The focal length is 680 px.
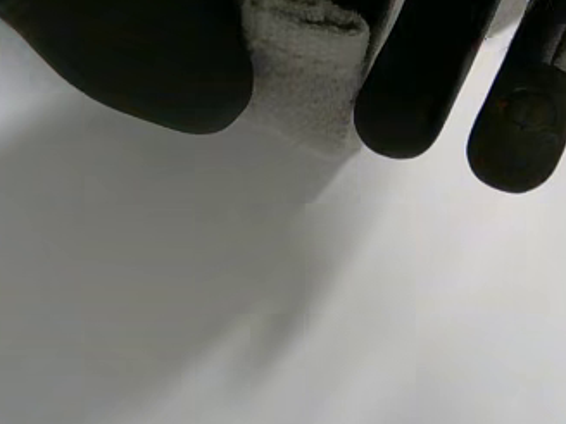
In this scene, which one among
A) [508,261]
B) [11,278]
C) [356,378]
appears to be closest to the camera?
[11,278]

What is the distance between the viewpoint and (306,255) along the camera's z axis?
9.15 inches

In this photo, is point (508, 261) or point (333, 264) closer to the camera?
point (333, 264)

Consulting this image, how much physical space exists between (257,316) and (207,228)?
0.032 m

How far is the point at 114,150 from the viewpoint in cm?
20.4

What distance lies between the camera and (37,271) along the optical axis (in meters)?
0.182

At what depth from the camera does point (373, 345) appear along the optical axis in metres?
0.236

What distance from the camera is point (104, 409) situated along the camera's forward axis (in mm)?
183

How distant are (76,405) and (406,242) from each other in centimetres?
13.5

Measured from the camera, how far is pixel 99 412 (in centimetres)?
18.2

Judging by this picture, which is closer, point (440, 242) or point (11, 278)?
point (11, 278)

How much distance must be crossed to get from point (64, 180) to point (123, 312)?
0.041 m

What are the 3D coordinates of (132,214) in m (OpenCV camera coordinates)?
(-0.044, 0.001, 0.201)

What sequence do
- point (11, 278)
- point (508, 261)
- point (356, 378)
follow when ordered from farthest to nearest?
point (508, 261)
point (356, 378)
point (11, 278)

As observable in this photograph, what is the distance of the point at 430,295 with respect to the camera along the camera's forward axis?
259mm

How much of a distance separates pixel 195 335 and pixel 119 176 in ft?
0.170

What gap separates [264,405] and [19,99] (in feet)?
0.376

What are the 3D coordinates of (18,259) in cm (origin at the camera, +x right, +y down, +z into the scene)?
(-6.9, 1.2, 18.0)

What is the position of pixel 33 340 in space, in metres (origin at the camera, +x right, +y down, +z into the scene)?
(-0.064, 0.033, 0.177)

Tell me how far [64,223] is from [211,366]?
59mm

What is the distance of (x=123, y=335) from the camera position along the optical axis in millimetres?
190

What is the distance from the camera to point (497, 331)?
272 mm

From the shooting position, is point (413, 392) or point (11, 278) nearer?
point (11, 278)
